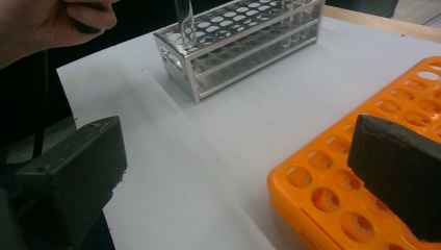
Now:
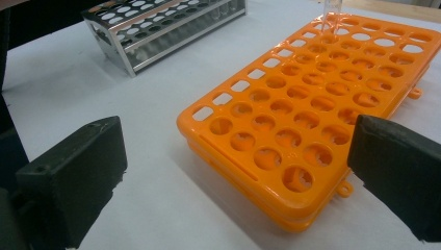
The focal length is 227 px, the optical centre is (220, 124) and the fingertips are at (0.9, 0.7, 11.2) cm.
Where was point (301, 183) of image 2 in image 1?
out of view
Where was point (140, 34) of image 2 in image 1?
[210, 61]
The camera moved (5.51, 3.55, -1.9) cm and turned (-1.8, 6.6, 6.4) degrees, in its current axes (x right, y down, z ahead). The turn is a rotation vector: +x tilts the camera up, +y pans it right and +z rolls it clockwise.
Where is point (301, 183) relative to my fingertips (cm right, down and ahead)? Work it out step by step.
In image 1: out of view, so can't triangulate
Depth ≈ 14.1 cm
Right of the camera = (x − centre x) × depth ÷ focal length = (301 − 220) × 14.1 ÷ 227 = 5.0 cm
Down from the camera = (y − centre y) × depth ÷ focal length = (183 − 124) × 14.1 ÷ 227 = 3.7 cm
From the fingertips = (right, down, depth) − fingertips = (5.0, 3.7, 14.1) − (0.9, 0.7, 11.2) = (4.1, 3.0, 2.9) cm
Between the fingers? no
